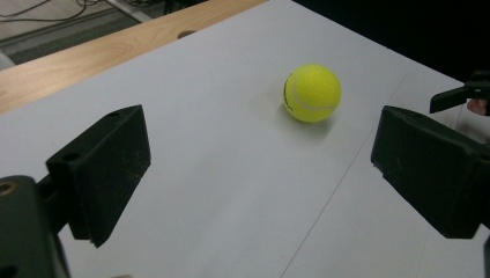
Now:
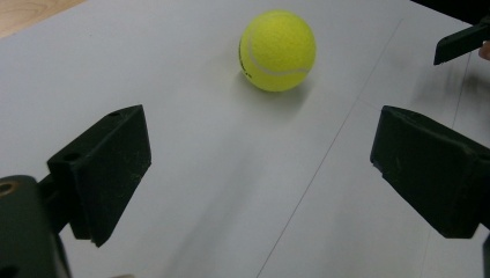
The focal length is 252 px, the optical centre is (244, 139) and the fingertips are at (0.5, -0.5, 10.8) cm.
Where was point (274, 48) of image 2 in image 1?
[312, 90]
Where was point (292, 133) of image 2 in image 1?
[318, 155]
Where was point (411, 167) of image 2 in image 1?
[411, 166]
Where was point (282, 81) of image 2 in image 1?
[315, 114]
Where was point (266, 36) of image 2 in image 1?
[307, 81]
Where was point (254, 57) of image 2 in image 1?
[297, 95]
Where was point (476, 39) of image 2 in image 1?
[463, 95]
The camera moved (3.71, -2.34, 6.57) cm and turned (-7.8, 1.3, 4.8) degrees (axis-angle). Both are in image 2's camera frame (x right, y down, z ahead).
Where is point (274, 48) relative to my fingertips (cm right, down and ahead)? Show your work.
Match in image 1: (312, 90)
Lens distortion: small
Without the rotation = (312, 90) rotated by (7.8, -1.3, -4.8) degrees = (302, 48)
Shift in x = 302 − 274 = 28 px
Pixels from centre = 302 − 244 = 58 px
Depth = (focal length × move right − pixels from centre × move ahead) / shift = (252 × 3.71 − 58 × 6.57) / 28 = (934.92 − 381.06) / 28 = 553.86 / 28 = 19.8 cm
Right of the camera = (x − centre x) × depth / focal length = (274 − 244) × 19.8 / 252 = 2.4 cm
Down from the camera = (y − centre y) × depth / focal length = (48 − 139) × 19.8 / 252 = -7.1 cm
Offset = (right, down, depth) − fingertips = (2.4, -7.1, 19.8) − (0.5, -0.5, 10.8) = (1.9, -6.6, 9.0) cm
Would closing now pinch that exact spot? no
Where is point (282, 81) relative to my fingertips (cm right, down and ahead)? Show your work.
Match in image 1: (315, 114)
Lens distortion: small
Without the rotation = (315, 114) rotated by (7.8, -1.3, -4.8) degrees = (307, 73)
Shift in x = 307 − 282 = 25 px
Pixels from centre = 307 − 244 = 63 px
Depth = (focal length × move right − pixels from centre × move ahead) / shift = (252 × 3.71 − 63 × 6.57) / 25 = (934.92 − 413.91) / 25 = 521.01 / 25 = 20.8 cm
Right of the camera = (x − centre x) × depth / focal length = (282 − 244) × 20.8 / 252 = 3.1 cm
Down from the camera = (y − centre y) × depth / focal length = (81 − 139) × 20.8 / 252 = -4.8 cm
Offset = (right, down, depth) − fingertips = (3.1, -4.8, 20.8) − (0.5, -0.5, 10.8) = (2.6, -4.3, 10.0) cm
Would closing now pinch that exact spot? no
